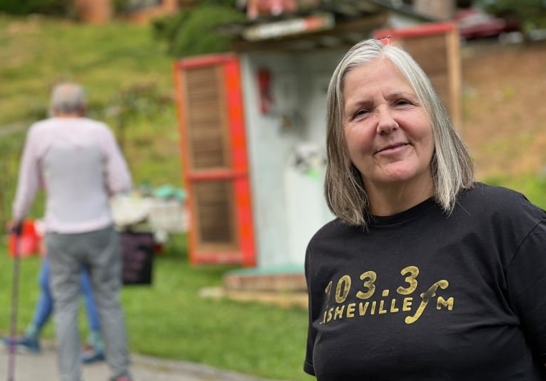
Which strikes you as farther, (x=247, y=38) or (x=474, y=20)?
(x=474, y=20)

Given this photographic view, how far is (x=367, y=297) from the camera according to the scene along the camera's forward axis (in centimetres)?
220

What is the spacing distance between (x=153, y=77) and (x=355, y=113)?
2421 cm

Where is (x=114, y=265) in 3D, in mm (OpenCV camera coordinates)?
(-997, 469, 5568)

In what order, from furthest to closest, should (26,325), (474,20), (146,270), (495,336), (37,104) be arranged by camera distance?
(474,20)
(37,104)
(26,325)
(146,270)
(495,336)

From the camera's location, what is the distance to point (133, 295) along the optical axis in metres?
9.34

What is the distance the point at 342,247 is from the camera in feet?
7.67

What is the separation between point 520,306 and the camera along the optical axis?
6.70 feet

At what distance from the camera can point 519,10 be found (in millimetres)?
19468

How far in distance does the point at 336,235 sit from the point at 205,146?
6789 millimetres

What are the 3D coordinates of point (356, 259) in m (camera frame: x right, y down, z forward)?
(0.21, 0.18, 2.28)

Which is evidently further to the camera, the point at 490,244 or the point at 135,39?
the point at 135,39

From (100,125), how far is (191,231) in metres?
3.86

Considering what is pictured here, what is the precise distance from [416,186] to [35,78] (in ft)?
89.8

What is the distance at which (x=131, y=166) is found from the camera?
57.4ft

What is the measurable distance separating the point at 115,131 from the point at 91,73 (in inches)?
358

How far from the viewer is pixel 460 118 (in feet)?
23.5

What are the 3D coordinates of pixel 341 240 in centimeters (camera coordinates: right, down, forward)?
(18, 13, 236)

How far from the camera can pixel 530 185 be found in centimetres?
1343

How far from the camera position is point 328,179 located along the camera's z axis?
8.26 ft

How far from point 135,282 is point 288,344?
134 centimetres

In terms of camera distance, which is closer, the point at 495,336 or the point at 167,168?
the point at 495,336

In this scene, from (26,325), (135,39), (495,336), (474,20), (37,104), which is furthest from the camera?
(135,39)
